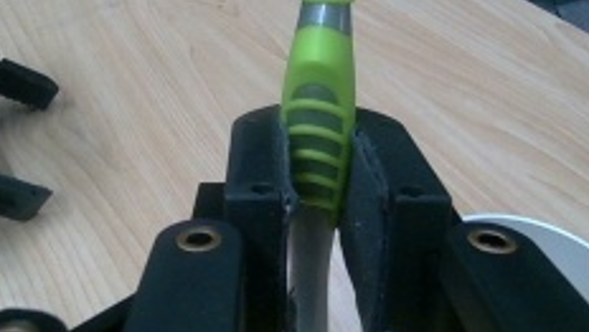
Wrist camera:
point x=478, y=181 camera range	32 cm
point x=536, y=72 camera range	38 cm
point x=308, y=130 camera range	10 cm
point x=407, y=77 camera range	38 cm
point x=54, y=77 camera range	39 cm
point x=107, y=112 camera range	36 cm
